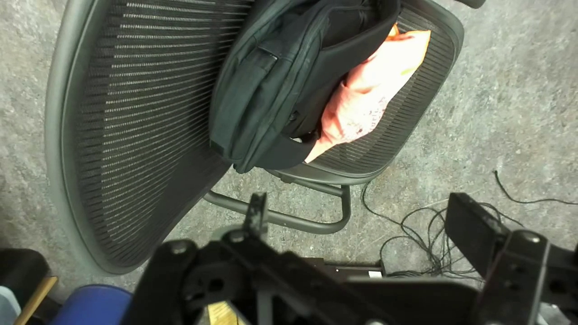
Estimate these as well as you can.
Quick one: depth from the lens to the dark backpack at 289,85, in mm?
~403 mm.

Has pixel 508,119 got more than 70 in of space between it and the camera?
No.

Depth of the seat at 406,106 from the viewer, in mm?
~863 mm.

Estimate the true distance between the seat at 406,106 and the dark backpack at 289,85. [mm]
~553 mm.

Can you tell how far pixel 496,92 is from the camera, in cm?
~126.9 cm.

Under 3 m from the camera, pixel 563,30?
Yes.

